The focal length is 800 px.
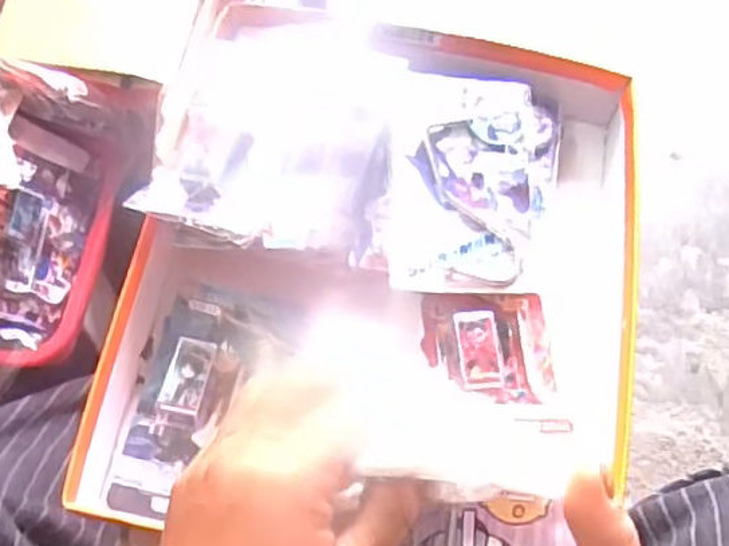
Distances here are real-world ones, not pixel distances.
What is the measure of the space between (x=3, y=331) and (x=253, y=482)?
38.1cm

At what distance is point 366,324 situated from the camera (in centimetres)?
44.6

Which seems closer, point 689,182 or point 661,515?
point 661,515

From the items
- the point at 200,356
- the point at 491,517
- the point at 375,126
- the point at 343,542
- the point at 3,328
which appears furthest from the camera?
the point at 3,328

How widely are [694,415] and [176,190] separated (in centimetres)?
67.5

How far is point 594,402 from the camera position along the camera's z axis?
0.41 metres

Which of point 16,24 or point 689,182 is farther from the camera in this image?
point 689,182

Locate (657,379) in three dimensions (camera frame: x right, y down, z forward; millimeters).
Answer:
(324, 118, 884)

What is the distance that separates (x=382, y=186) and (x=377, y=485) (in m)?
0.22

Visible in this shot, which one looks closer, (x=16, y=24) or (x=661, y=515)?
(x=661, y=515)

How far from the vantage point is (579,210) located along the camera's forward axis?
18.23 inches

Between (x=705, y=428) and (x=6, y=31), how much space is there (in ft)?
2.53

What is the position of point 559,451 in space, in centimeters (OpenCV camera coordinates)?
(9.9, 9.1, 40.6)

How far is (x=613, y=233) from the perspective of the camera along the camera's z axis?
45.2 cm

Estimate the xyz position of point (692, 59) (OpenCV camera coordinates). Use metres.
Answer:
(0.452, -0.295, 1.113)

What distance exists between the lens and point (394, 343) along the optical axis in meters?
0.45

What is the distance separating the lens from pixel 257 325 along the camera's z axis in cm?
44.0

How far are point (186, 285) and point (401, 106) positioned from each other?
0.526 ft

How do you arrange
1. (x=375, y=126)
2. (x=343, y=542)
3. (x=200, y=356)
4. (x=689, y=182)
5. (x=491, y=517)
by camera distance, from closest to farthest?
1. (x=343, y=542)
2. (x=491, y=517)
3. (x=200, y=356)
4. (x=375, y=126)
5. (x=689, y=182)

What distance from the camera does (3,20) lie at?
60.9 centimetres

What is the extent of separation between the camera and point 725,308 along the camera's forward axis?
0.92 meters

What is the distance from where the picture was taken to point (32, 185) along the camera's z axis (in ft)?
1.97

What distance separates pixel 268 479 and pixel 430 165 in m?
0.25
